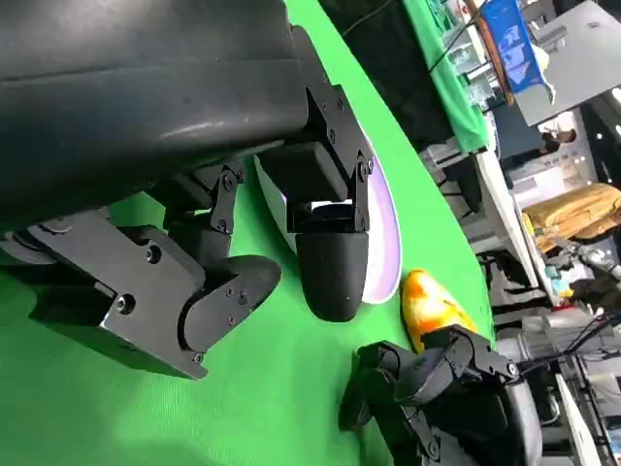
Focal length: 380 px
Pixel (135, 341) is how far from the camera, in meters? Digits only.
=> 0.079
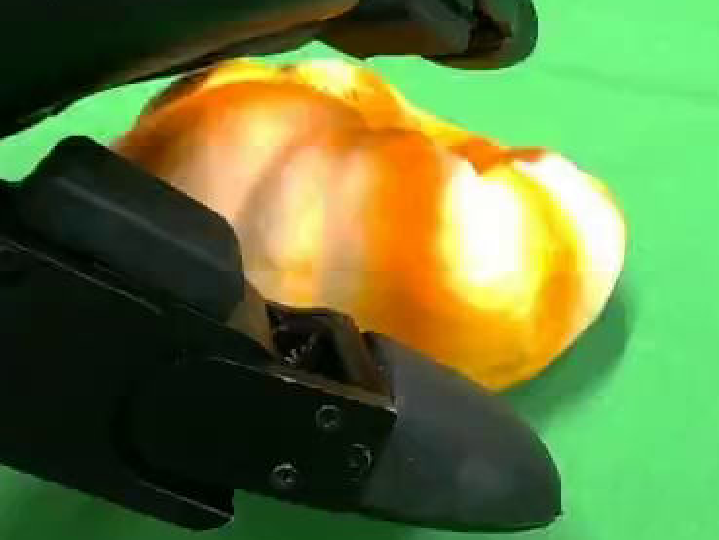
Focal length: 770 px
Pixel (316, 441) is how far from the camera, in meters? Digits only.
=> 0.087
